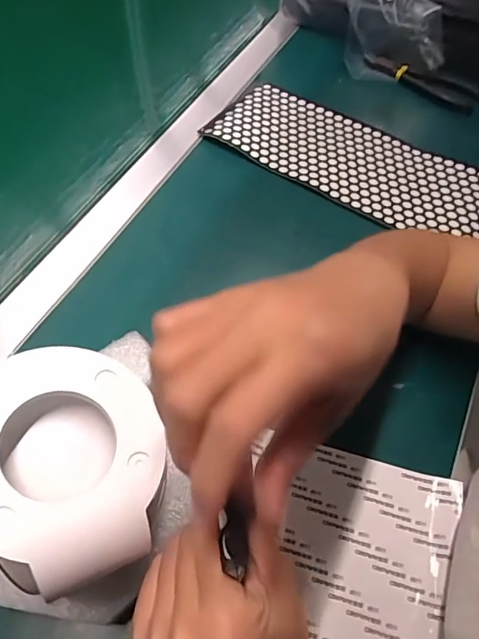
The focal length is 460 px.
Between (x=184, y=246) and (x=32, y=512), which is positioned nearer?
(x=32, y=512)

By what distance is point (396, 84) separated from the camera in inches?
24.99

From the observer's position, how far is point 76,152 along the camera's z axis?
4.854 feet

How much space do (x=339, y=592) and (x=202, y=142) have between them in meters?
0.453

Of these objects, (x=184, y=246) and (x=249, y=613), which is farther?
(x=184, y=246)

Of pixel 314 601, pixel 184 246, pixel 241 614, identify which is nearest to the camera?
pixel 241 614

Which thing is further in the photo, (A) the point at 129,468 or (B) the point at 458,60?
(B) the point at 458,60

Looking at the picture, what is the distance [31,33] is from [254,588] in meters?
1.306

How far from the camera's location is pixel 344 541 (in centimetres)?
30.8

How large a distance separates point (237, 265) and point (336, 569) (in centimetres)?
28.0

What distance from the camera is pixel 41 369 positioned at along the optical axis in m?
0.206

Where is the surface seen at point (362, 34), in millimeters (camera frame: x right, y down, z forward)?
(165, -383, 650)

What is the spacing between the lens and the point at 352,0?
62.1cm

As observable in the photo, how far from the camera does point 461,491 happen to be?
1.066ft

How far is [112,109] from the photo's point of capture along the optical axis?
1381 millimetres

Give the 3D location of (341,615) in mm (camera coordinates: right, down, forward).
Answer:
(65, 189, 284)

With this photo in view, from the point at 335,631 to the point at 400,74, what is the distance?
2.108 ft

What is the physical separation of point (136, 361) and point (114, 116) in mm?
1273

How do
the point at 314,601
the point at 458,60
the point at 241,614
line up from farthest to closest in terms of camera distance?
the point at 458,60, the point at 314,601, the point at 241,614

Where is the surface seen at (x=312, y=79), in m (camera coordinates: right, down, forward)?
(0.096, -0.317, 0.634)

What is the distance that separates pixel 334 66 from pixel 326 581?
62.2 centimetres

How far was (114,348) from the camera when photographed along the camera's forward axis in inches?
13.16

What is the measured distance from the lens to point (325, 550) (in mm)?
304
